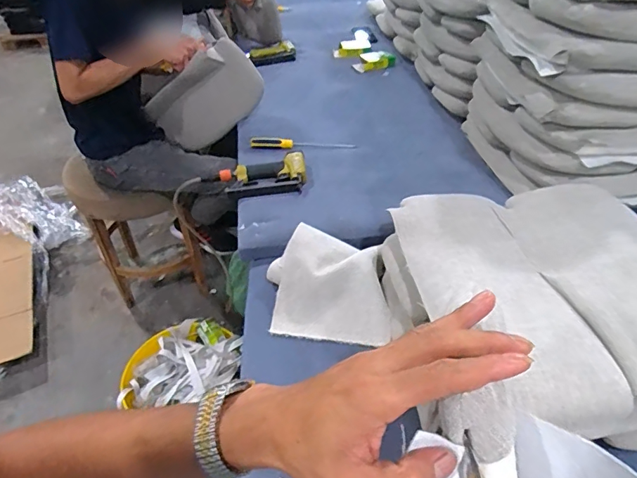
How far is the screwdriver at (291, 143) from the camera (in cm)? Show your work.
Edge pixels: (249, 142), (355, 145)
Real size across the line of sight ~ 29.0 cm
Size in pixels = sqrt((355 - 249)**2 + (145 - 142)**2) = 106 px
Focal length ~ 450 px
Distance = focal length * real size / size in pixels = 450 * 29.0 / 106 = 123.1 cm
